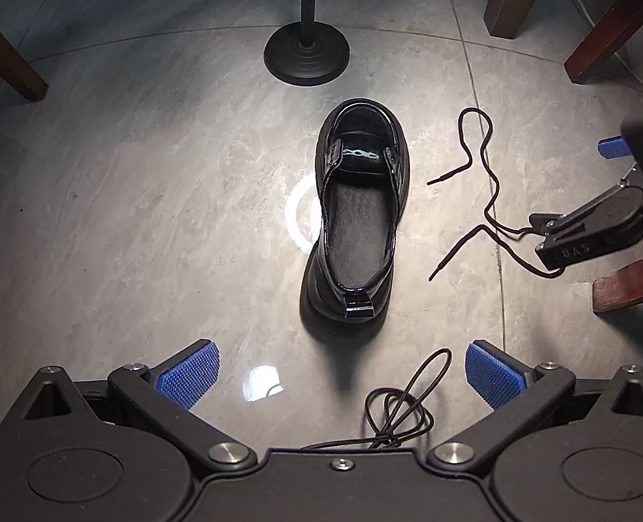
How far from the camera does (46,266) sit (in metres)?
0.396

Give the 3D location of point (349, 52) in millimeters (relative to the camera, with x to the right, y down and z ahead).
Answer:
(36, -283, 466)

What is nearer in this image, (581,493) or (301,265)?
(581,493)

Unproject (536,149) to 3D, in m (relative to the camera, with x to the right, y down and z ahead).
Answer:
(0.289, -0.150, 0.443)

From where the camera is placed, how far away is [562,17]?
0.514 metres

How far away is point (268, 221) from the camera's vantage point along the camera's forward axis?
41.3 centimetres

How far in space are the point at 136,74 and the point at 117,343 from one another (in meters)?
0.369

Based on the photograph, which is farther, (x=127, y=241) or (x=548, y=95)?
(x=548, y=95)

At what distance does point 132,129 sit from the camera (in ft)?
1.439

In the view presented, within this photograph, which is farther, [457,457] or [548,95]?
[548,95]

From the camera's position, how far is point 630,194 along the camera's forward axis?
0.499 ft

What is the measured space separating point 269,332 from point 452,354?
194 millimetres

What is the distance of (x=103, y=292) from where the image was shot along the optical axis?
390mm

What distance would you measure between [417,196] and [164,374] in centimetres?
37.5

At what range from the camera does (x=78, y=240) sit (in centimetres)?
40.4

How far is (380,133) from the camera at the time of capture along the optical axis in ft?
1.231

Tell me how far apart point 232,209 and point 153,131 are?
6.35 inches
